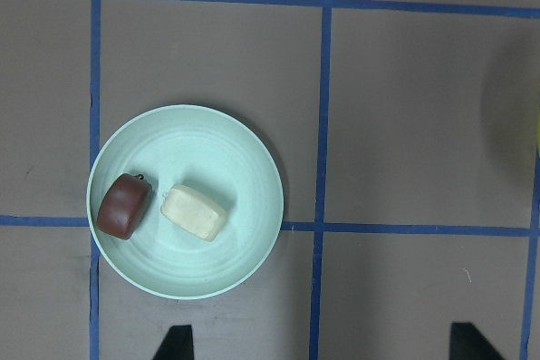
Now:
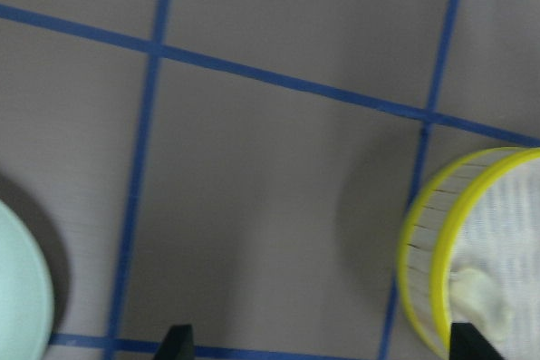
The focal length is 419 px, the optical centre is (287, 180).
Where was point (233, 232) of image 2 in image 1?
[399, 133]
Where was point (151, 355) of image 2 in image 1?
[350, 233]
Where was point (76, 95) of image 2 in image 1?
[274, 46]
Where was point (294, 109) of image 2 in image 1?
[436, 28]
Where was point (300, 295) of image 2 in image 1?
[459, 177]
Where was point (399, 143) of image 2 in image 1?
[528, 42]
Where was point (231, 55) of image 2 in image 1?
out of view
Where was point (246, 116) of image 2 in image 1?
[398, 40]
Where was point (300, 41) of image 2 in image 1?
out of view
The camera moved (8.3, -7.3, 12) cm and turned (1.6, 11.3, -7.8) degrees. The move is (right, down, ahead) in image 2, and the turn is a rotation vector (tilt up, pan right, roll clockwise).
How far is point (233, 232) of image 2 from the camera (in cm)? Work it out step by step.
Same point in image 1: (399, 133)
Lens distortion: small
Without the rotation = (399, 133) rotated by (-1.6, -11.3, 7.8) degrees = (318, 156)
Parallax in x = 318 − 233 = 85 px
Pixels from centre = 318 − 287 = 31 px
Depth = (focal length × move right − pixels from centre × move ahead) / parallax = (419 × 8.3 − 31 × 12) / 85 = (3477.7 − 372) / 85 = 3105.7 / 85 = 36.5 cm
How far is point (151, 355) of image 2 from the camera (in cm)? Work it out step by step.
Same point in image 1: (350, 233)
Lens distortion: small
Without the rotation = (350, 233) rotated by (-1.6, -11.3, 7.8) degrees = (259, 247)
Parallax in x = 259 − 151 = 108 px
Pixels from centre = 259 − 287 = -28 px
Depth = (focal length × move right − pixels from centre × move ahead) / parallax = (419 × 8.3 − (-28) × 12) / 108 = (3477.7 − (-336)) / 108 = 3813.7 / 108 = 35.3 cm
